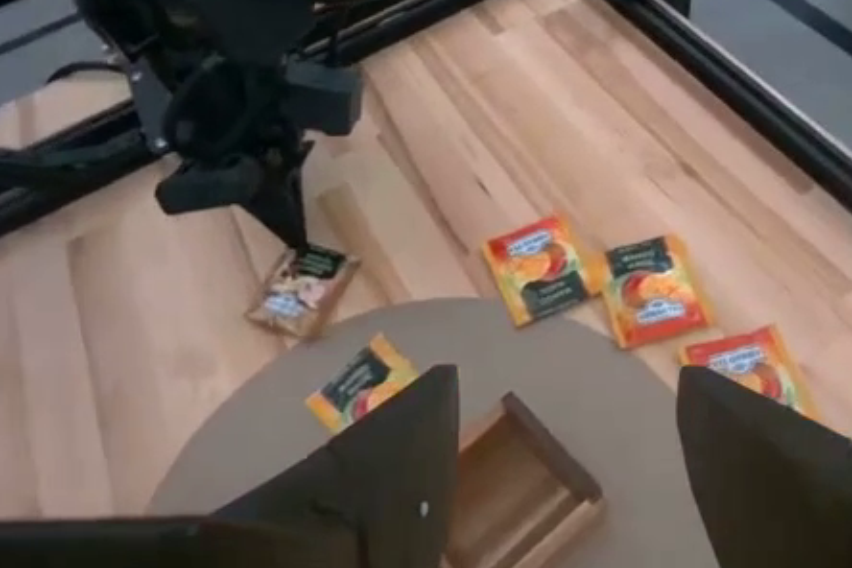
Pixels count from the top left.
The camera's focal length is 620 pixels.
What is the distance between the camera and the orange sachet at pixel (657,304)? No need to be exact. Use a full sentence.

Looking through the camera, the orange sachet at pixel (657,304) is about 414 millimeters away.

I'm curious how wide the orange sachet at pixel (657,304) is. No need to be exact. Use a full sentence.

The width across the orange sachet at pixel (657,304) works out to 60 millimeters.

